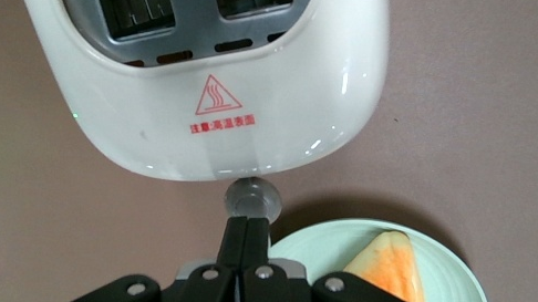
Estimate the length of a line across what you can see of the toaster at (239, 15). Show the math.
Physical size: about 12.7 cm
Edges: (30, 15), (388, 15)
Size in pixels = 388 - 30 = 358 px
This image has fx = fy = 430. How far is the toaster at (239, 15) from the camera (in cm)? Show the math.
Distance = focal length * physical size / size in pixels = 430 * 12.7 / 358 = 15.3 cm
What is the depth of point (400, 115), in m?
0.312
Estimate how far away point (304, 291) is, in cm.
10.7
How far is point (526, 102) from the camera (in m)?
0.297
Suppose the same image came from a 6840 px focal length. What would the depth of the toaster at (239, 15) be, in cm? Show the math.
Distance = focal length * physical size / size in pixels = 6840 * 12.7 / 358 = 242.6 cm
